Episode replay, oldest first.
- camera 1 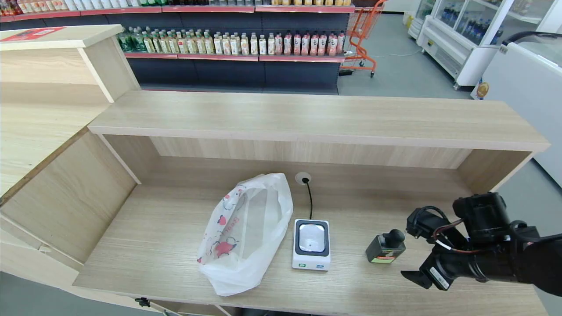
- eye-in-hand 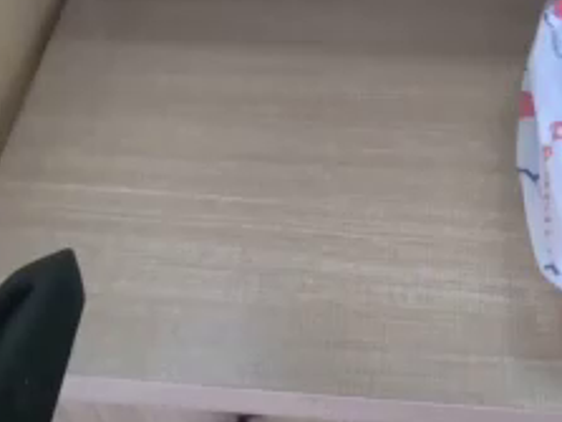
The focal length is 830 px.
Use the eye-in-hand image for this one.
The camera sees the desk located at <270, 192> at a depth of 50.6 cm.
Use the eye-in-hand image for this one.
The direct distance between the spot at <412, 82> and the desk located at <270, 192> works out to 13.6 cm.
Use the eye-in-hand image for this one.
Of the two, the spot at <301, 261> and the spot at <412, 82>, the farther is the spot at <412, 82>.
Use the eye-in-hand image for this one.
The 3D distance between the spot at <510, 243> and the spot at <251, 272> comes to 15.2 cm.
